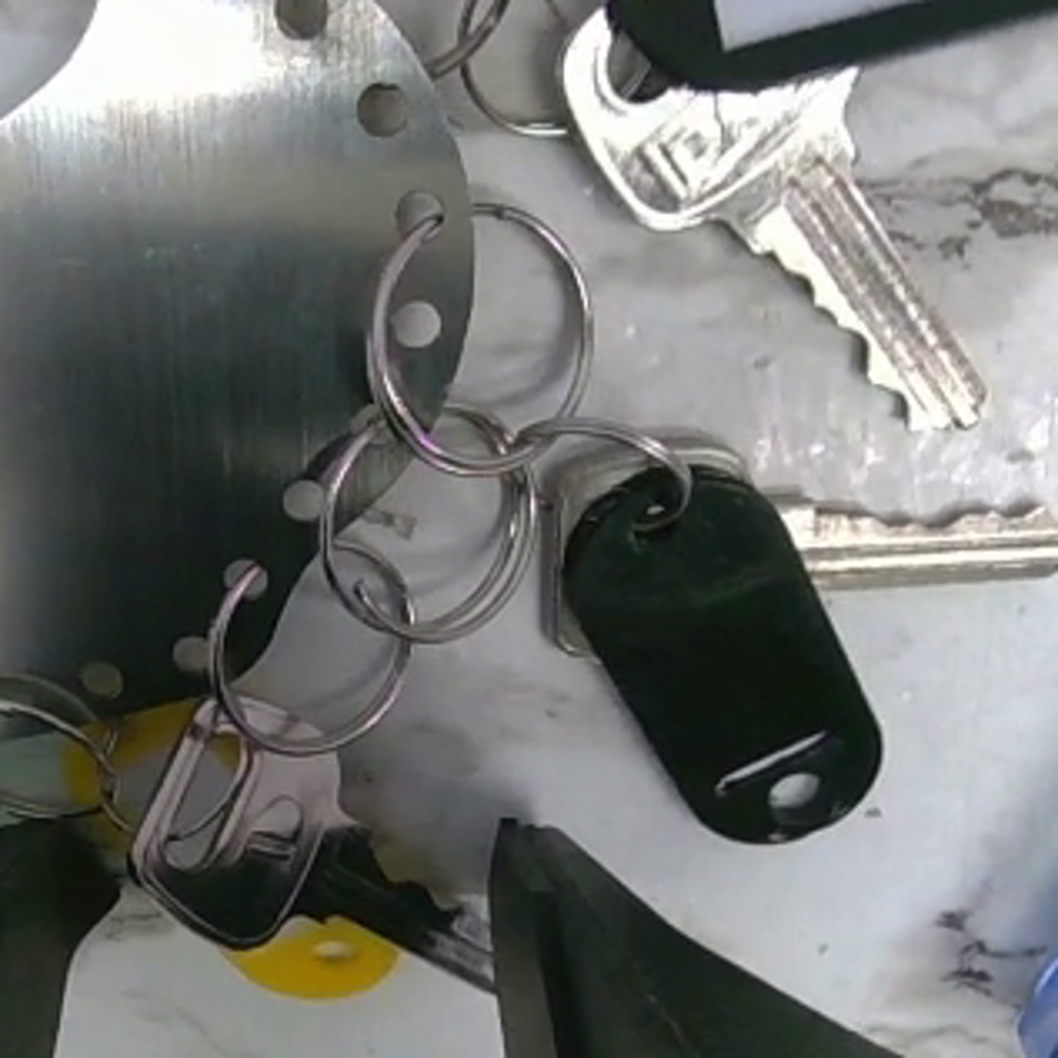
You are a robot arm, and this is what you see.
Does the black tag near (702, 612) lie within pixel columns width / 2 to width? Yes
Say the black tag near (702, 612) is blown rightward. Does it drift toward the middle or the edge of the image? The edge
